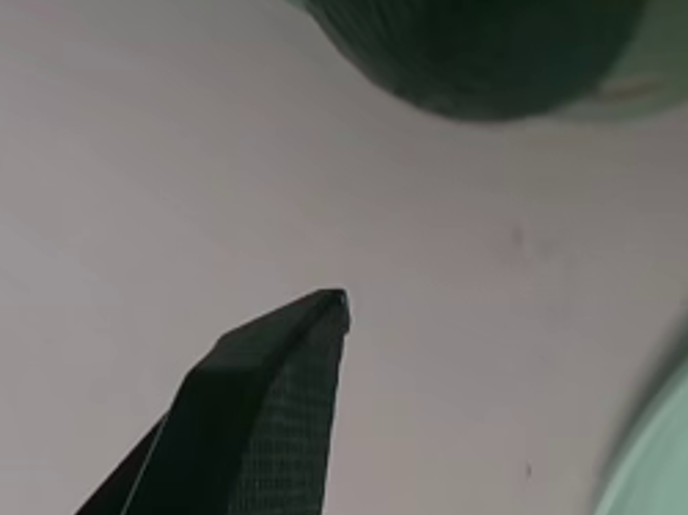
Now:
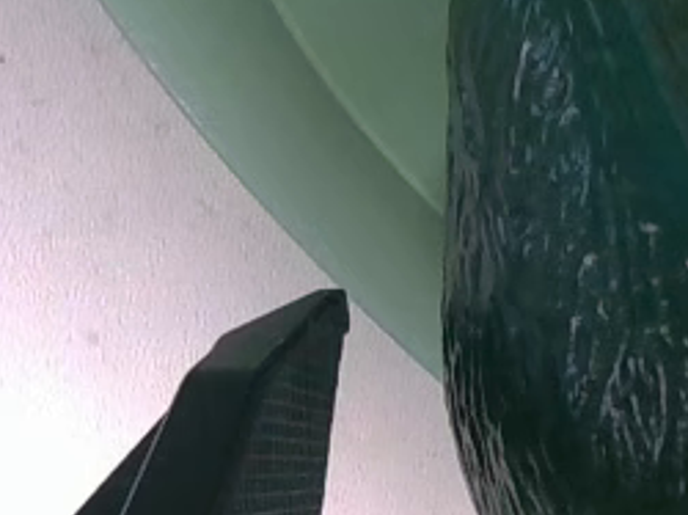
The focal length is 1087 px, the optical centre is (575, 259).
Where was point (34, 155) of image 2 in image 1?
out of view
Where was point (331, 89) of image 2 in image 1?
out of view
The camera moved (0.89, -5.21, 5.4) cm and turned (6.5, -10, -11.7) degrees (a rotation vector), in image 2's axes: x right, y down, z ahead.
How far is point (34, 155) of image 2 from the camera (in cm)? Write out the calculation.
In image 1: out of view, so can't triangulate
Depth by eye ≈ 15.2 cm
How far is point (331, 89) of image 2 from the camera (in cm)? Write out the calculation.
In image 1: out of view, so can't triangulate
Depth by eye ≈ 14.9 cm
